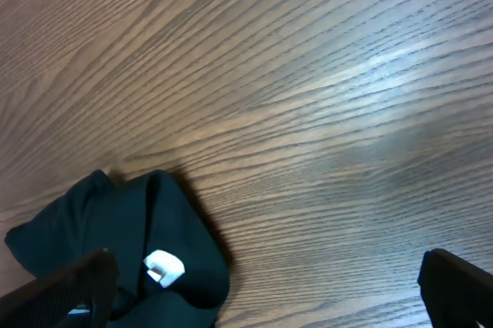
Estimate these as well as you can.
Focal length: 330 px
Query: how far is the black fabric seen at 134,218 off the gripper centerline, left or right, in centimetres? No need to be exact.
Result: Should be 11 centimetres left.
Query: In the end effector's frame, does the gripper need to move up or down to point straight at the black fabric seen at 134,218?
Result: The gripper should go down.
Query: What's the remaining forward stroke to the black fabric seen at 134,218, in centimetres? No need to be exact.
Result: Close to 15 centimetres.
